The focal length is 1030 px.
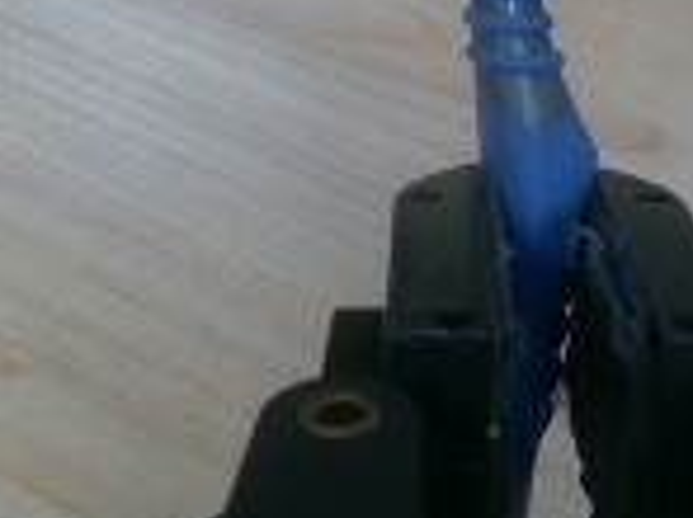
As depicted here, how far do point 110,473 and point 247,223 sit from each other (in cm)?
4.9

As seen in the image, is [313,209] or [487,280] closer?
[487,280]

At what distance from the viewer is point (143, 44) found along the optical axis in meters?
0.199

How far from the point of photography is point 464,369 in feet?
0.254

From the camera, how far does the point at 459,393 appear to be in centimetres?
7.8

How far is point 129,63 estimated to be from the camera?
198 mm

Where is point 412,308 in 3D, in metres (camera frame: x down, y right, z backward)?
(0.004, 0.005, -0.081)

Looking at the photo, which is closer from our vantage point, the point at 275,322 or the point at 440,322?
the point at 440,322

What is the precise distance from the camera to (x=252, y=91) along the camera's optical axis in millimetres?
197

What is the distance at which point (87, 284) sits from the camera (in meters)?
0.184

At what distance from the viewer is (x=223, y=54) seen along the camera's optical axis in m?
0.199

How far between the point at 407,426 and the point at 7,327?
0.411 feet

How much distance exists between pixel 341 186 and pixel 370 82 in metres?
0.023

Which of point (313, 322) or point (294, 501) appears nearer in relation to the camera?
point (294, 501)

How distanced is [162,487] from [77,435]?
0.017m

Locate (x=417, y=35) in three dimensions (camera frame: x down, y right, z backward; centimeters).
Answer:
(-4.5, 1.4, -20.3)

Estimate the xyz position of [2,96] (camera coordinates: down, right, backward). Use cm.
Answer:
(-3.0, -6.3, -19.4)

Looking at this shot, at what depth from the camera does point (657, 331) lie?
0.250 feet

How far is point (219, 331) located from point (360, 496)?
120 millimetres

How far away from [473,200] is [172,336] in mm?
96

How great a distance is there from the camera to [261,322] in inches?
7.23
